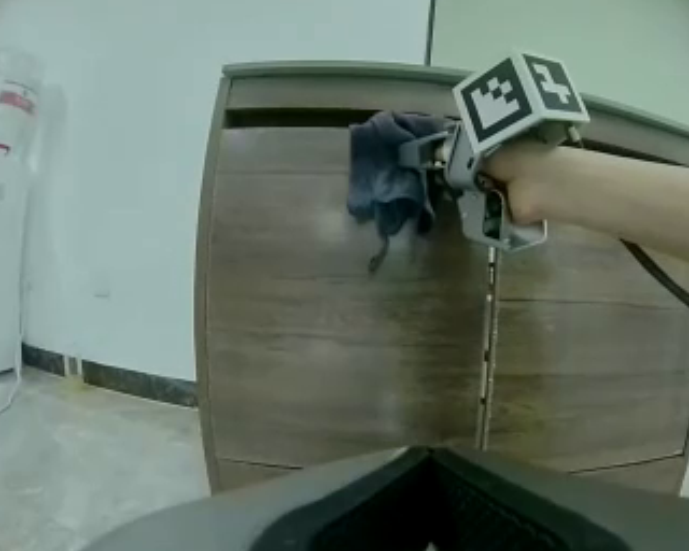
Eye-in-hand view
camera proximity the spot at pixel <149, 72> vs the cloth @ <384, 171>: cloth @ <384, 171>
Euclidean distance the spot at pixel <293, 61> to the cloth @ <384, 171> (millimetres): 208
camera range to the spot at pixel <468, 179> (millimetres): 254
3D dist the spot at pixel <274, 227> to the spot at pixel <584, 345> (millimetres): 430
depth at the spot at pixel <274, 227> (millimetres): 407
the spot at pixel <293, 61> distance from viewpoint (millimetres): 400
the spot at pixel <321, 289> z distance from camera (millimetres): 398
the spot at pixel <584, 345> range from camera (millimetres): 342
